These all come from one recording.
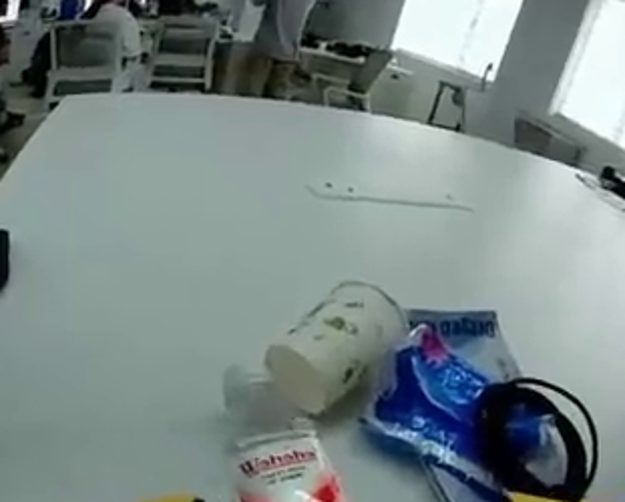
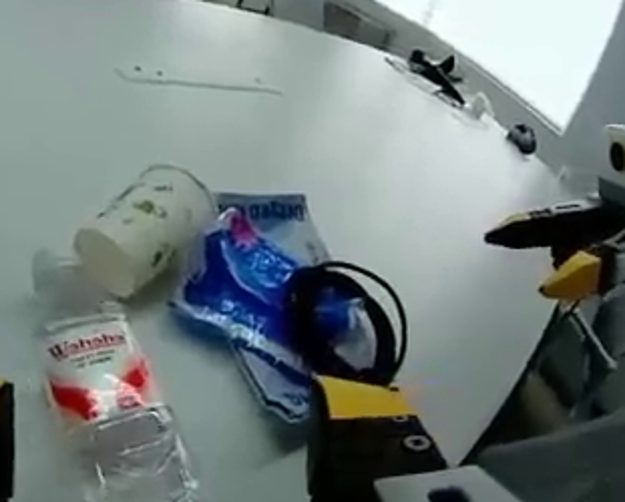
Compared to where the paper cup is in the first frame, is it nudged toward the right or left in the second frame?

left

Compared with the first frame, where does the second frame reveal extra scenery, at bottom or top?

bottom

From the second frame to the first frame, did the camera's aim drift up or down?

up

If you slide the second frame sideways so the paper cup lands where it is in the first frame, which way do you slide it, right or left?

right

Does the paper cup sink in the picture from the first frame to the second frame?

no

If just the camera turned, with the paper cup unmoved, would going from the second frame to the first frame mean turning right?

no

